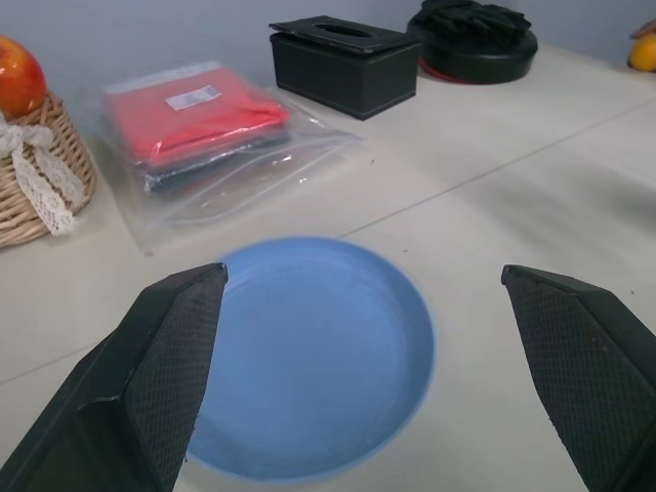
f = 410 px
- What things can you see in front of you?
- Plate, plastic bag with red contents, black box, wicker basket, round black object, fruit
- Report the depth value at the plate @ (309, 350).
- Roughly 11.0 inches.
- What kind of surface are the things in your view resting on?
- They are resting on a pale, off-white flat surface with thin seam lines.
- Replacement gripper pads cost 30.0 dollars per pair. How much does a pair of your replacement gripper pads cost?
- 30.0 dollars
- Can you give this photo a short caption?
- Blue plate between gripper jaws
